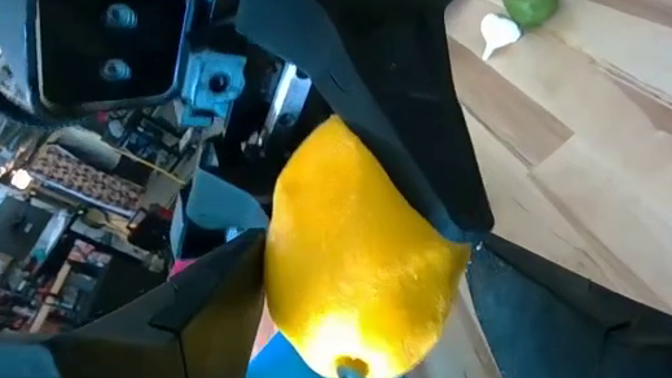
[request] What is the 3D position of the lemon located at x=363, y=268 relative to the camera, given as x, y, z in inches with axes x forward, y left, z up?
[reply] [3.0, -0.2, -0.7]
